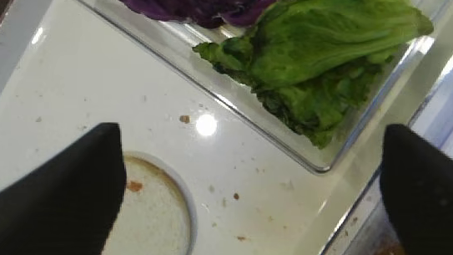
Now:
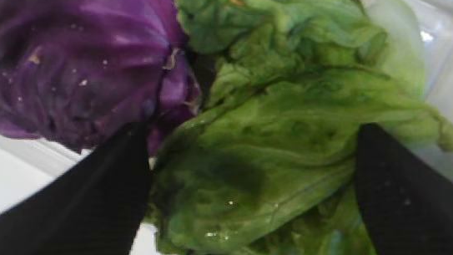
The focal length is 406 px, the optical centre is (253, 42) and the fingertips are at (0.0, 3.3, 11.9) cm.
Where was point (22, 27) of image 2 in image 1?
out of view
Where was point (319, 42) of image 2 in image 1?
out of view
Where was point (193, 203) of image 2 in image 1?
[273, 52]
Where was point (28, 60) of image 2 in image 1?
out of view
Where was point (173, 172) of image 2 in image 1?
[266, 31]
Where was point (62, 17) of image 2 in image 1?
out of view
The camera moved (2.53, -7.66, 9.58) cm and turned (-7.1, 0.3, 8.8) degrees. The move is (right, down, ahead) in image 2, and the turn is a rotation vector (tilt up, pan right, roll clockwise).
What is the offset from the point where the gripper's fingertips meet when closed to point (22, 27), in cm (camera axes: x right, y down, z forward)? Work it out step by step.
In image 1: out of view, so can't triangulate
Depth by eye ~ 12.7 cm
Right of the camera = (x - centre x) * depth / focal length = (22 - 253) * 12.7 / 406 = -7.2 cm
Down from the camera = (y - centre y) * depth / focal length = (27 - 42) * 12.7 / 406 = -0.5 cm
Offset = (right, down, depth) - fingertips = (-7.2, -0.5, 12.7) - (0.0, 3.3, 11.9) = (-7.2, -3.8, 0.8) cm
Between the fingers? no
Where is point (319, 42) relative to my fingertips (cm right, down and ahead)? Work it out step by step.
In image 1: out of view, so can't triangulate
Depth by eye ~ 11.9 cm
Right of the camera = (x - centre x) * depth / focal length = (319 - 253) * 11.9 / 406 = 1.9 cm
Down from the camera = (y - centre y) * depth / focal length = (42 - 42) * 11.9 / 406 = 0.0 cm
Offset = (right, down, depth) - fingertips = (1.9, 0.0, 11.9) - (0.0, 3.3, 11.9) = (1.9, -3.3, 0.0) cm
Between the fingers? no
